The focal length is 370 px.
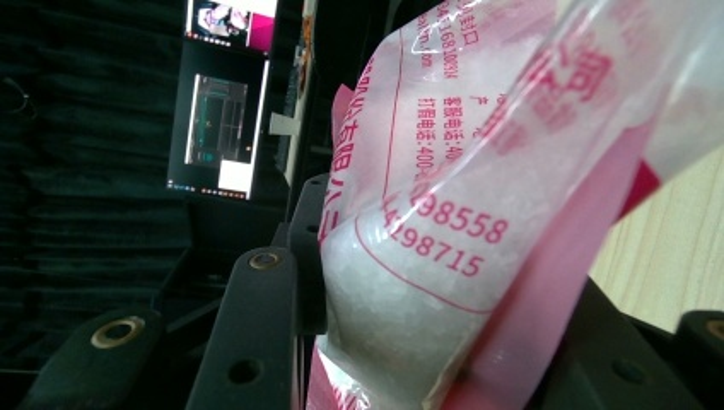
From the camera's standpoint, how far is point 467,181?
6.2 centimetres

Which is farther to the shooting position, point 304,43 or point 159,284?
point 159,284

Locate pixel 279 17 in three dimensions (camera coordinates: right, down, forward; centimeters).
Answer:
(-34.6, -79.8, 157.3)

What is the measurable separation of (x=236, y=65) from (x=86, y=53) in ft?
2.557

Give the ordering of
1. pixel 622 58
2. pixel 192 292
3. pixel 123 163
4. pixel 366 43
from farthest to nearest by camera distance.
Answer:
pixel 123 163 > pixel 192 292 > pixel 366 43 > pixel 622 58

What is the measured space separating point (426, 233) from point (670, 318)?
0.213m

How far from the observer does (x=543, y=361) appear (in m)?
0.061

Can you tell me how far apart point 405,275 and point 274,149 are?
166.7cm

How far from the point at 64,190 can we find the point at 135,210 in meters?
0.342

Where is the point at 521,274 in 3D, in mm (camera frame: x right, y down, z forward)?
(27, 12, 62)

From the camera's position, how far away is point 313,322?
80mm

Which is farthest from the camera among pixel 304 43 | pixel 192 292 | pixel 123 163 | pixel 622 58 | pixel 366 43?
pixel 123 163

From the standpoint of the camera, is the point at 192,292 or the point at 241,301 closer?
the point at 241,301

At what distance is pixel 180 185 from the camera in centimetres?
161.2

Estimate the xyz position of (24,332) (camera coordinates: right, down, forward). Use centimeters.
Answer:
(-173.1, 66.0, 189.5)

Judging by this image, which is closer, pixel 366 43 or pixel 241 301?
pixel 241 301

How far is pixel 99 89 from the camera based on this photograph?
5.748 ft

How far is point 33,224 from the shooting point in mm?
1824

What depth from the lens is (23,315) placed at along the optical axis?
1.882 m

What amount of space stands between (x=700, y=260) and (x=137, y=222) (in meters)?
2.159

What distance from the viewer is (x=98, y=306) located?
194.2cm

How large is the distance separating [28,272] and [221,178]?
46.66 inches

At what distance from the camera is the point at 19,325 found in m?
1.886
